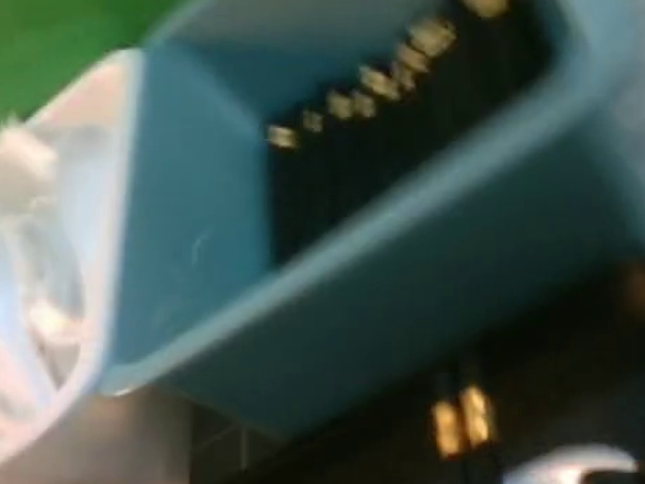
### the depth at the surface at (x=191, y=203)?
57.3 centimeters

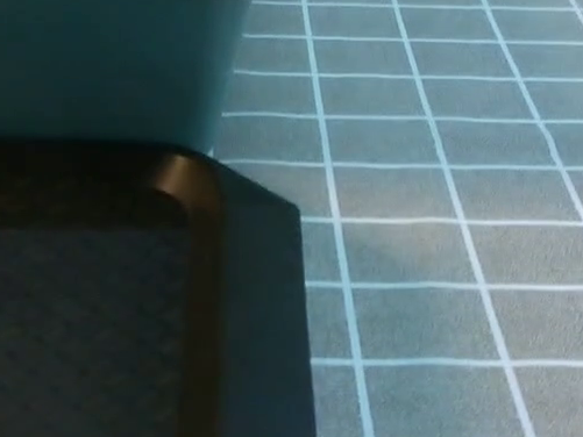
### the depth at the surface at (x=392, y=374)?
34.2 centimeters

